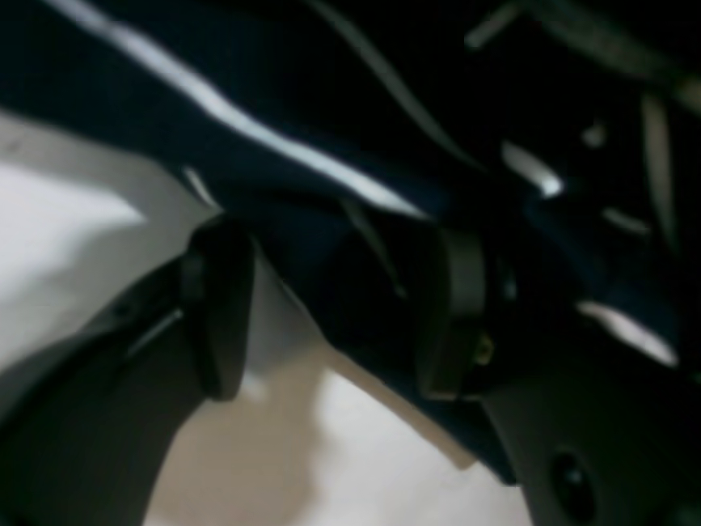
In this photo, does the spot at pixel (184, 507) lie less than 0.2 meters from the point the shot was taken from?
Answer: yes
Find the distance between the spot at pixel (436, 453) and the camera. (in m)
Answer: 0.137 meters, roughly.
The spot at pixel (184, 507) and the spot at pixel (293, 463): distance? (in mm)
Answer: Around 32 millimeters, point to point.
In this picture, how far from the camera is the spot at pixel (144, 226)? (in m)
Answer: The camera is 0.115 meters from the spot at pixel (144, 226).
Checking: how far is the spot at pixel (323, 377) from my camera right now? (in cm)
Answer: I'd say 12.8 centimeters.
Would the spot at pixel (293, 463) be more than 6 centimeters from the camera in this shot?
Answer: yes
